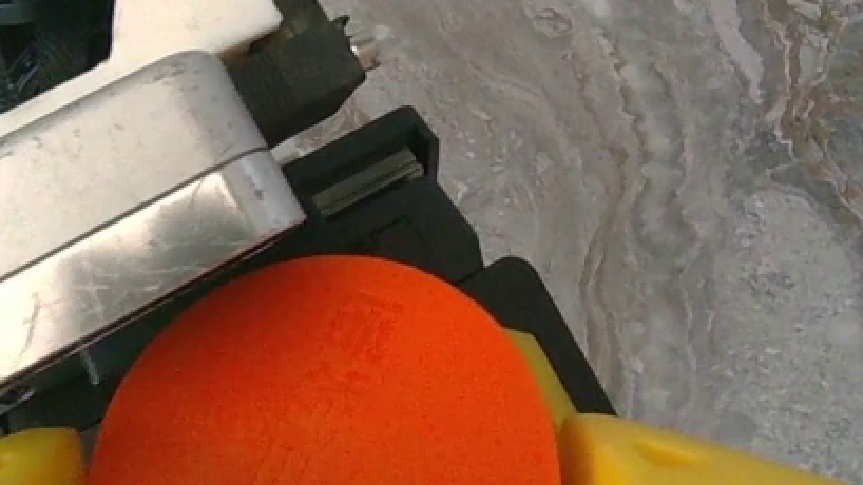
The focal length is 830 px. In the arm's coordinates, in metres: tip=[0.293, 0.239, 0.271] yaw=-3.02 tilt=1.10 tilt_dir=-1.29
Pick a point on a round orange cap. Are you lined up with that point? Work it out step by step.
Round orange cap: at (328, 452)
Going straight down, the gripper lands at: (320, 460)
Offset right in the picture ~ 0.004 m
Offset up in the picture ~ -0.002 m
Picture right, in the arm's axes = (cos(yaw), sin(yaw)) = (cos(-3.02), sin(-3.02)) = (-0.993, -0.121)
Picture up, in the arm's axes = (-sin(yaw), cos(yaw)) = (0.121, -0.993)
Move = offset right * picture right + offset up * picture up = 0.004 * (-0.993, -0.121) + (-0.002) * (0.121, -0.993) = (-0.004, 0.002) m
Target = tip + move = (0.293, 0.239) + (-0.004, 0.002) = (0.289, 0.241) m
Length of the move = sqrt((-0.004)**2 + 0.002**2) = 0.004 m
Lined up (within 0.02 m)? 0.004 < 0.02, so yes
